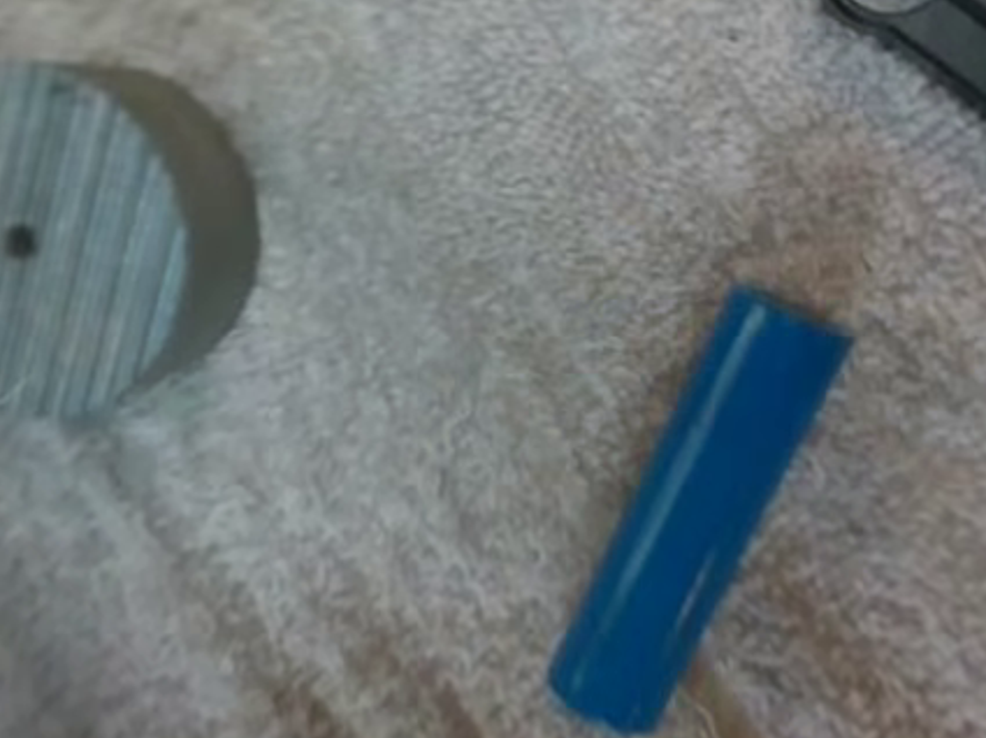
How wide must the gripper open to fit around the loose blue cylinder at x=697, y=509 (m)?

0.017 metres

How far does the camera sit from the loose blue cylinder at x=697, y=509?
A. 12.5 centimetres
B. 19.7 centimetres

B. 19.7 centimetres

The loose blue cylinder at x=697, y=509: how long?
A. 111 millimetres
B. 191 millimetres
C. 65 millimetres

C. 65 millimetres

